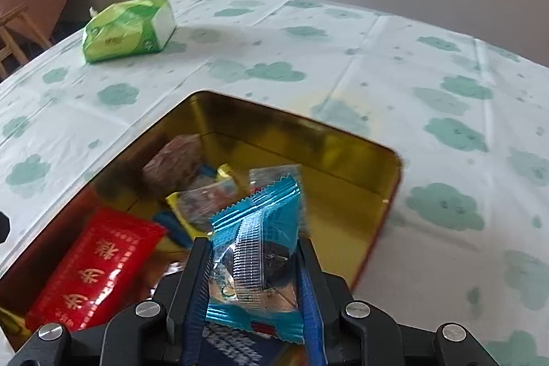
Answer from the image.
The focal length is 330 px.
Query: distance camera the red packet located at column 94, row 278
Round it. Reply in plain English.
Result: Approximately 0.17 m.
Query: How wide is the blue-wrapped snack located at column 253, row 276 from the gripper's point of view? Round it. Reply in plain English.
Result: Something like 0.03 m.
Query: Compute the depth of the blue-wrapped snack located at column 253, row 276 in camera coordinates. Round it. Reply in plain English.
Result: 0.10 m or so.
